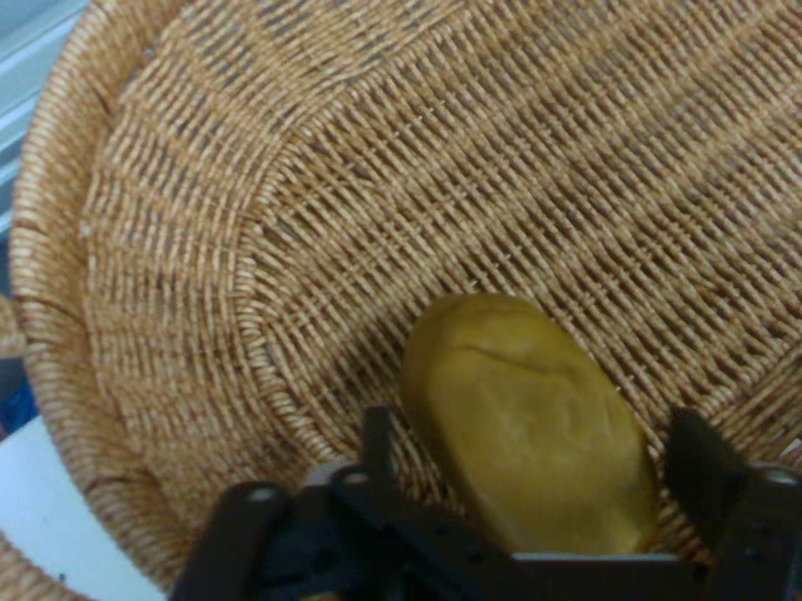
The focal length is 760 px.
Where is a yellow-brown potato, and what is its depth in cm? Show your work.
Pixel: (526, 427)
Opposite edges: (449, 485), (608, 379)
Apparent span = sqrt((608 - 449)**2 + (485 - 379)**2) = 191 px
Real span ~ 4.9 cm
Distance = focal length * real span / apparent span = 760 * 4.9 / 191 = 19.5 cm
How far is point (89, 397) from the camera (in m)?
0.199
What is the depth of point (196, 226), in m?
0.259
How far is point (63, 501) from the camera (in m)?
0.250
